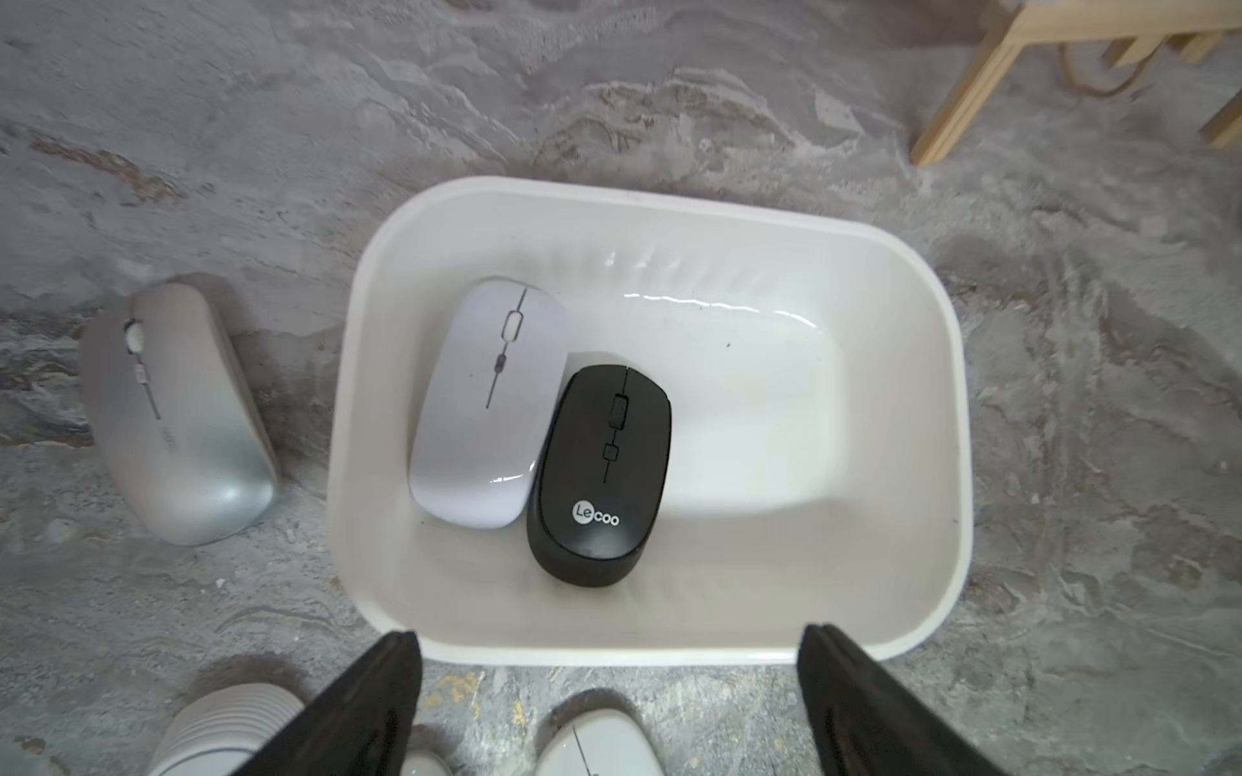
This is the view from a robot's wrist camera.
Tell me if the matte black mouse at <601, 476> would slide into a 10 cm opening without touching the sides.
Yes
Report the point-to-point distance between the shallow white plastic storage box at <894, 471> and the matte black mouse at <601, 476>. (Unit: centimeters)
approx 13.9 cm
Give me the range from the camera to the matte black mouse at <601, 476>. (Unit: centimeters)
It's roughly 19.1 cm from the lens.
From this vantage point, how far off is the glossy white mouse at <487, 402>, in centimeters?
Its depth is about 19.0 cm.
